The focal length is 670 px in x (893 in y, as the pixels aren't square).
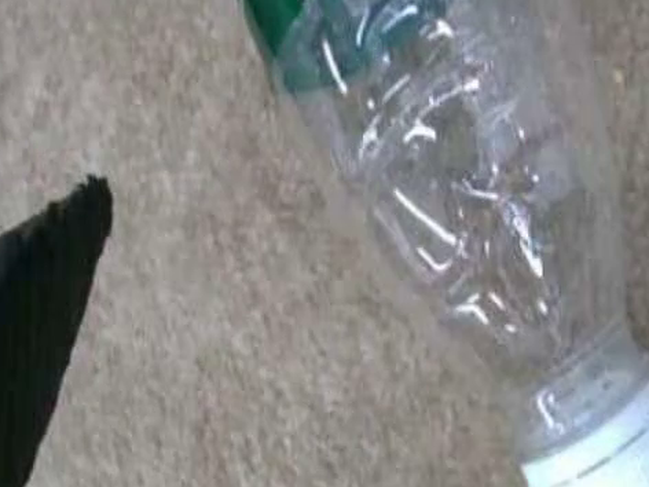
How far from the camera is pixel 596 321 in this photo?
0.127 meters

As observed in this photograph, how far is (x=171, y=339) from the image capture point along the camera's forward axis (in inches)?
9.12

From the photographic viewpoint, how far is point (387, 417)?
192mm

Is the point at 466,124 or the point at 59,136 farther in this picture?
the point at 59,136

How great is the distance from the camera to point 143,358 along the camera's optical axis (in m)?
0.239

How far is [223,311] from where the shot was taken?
0.219 m

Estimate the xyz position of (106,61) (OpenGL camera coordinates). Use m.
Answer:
(-0.078, 0.049, -0.240)

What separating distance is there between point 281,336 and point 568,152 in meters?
0.107

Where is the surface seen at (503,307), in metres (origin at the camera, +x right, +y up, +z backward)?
(0.034, -0.009, -0.127)

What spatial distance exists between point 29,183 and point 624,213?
216 mm

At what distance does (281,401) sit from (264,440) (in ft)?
0.040

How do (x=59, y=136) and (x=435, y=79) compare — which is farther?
(x=59, y=136)

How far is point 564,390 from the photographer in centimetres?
12.6

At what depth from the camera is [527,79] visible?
126mm

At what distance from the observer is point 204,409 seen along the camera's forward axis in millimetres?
226

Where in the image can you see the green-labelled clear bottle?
(414,80)

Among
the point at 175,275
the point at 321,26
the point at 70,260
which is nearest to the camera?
the point at 70,260

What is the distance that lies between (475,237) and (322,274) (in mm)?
79
